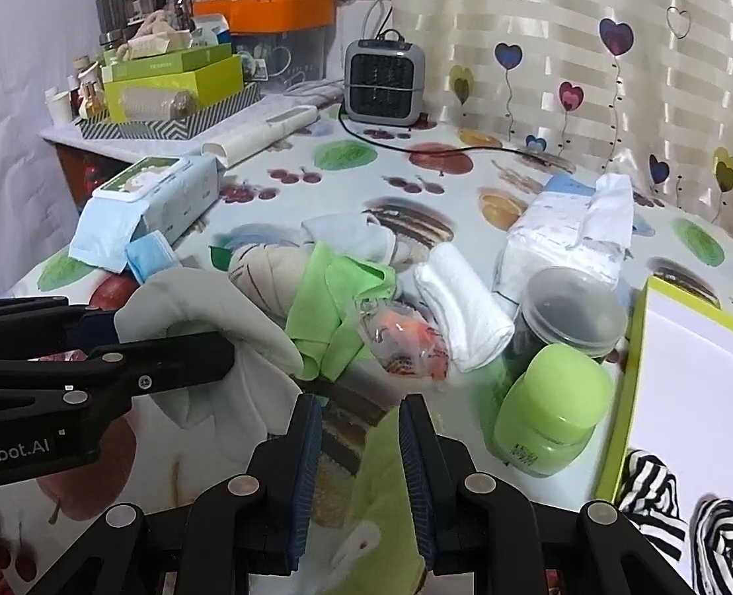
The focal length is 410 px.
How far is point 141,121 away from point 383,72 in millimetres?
409

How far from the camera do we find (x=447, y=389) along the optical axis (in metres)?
0.251

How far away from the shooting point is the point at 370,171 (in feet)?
1.539

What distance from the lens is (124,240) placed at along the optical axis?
0.295 m

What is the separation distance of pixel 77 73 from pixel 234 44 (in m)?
0.502

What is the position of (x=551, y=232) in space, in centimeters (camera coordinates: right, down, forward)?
(13.1, -4.6, 26.4)

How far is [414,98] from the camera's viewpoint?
1.799ft

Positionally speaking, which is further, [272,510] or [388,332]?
[388,332]

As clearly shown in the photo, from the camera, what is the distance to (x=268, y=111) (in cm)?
66.4

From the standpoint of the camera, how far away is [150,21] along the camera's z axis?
0.749m

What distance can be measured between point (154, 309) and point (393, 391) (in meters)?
0.159

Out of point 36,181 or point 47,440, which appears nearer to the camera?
point 47,440

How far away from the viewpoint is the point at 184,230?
1.212ft

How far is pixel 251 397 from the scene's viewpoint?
14.7 cm

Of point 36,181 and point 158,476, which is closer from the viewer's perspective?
point 158,476

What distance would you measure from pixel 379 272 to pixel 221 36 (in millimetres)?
706

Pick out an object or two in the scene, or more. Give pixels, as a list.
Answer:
- green cloth [382,529]

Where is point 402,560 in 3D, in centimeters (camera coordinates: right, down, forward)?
(1.4, 10.0, 13.1)
